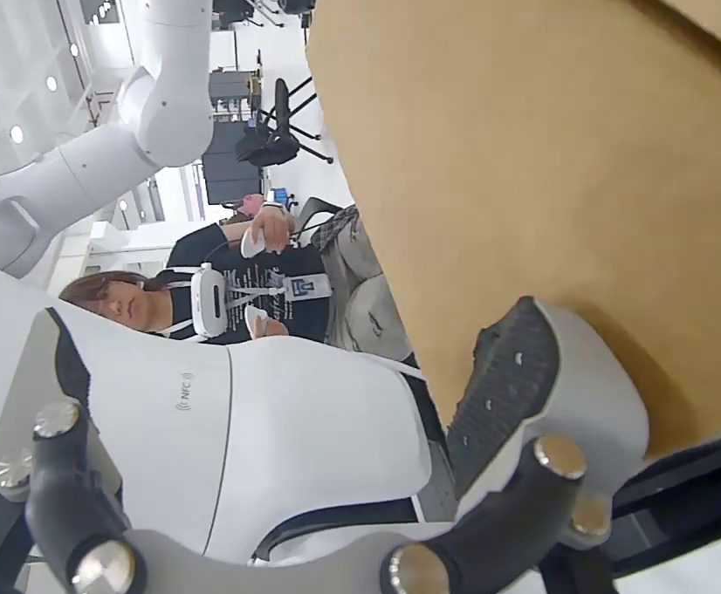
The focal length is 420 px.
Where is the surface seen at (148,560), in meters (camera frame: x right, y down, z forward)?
(-0.029, 0.037, 0.054)

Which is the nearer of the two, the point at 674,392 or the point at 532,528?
the point at 532,528

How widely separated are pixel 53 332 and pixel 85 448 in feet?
0.13

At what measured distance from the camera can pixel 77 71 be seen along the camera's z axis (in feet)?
17.67

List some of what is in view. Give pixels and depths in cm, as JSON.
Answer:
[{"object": "cardboard", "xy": [566, 151], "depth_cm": 10.3}]

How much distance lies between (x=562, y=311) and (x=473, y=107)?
74mm

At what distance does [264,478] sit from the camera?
0.34m

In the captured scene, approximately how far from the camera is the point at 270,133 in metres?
3.29

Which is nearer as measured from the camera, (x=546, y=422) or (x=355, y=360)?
(x=546, y=422)

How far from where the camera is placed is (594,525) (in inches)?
2.99

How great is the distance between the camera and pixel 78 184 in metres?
0.48

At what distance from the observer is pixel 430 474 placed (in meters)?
0.39

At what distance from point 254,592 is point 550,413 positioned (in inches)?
2.27

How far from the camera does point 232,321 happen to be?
39.99 inches

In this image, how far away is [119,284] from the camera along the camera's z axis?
3.119 ft

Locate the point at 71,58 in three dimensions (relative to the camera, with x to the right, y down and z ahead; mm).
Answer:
(-4208, -3538, 5257)

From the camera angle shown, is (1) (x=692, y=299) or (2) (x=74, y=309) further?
(2) (x=74, y=309)

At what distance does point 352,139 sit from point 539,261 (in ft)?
0.52
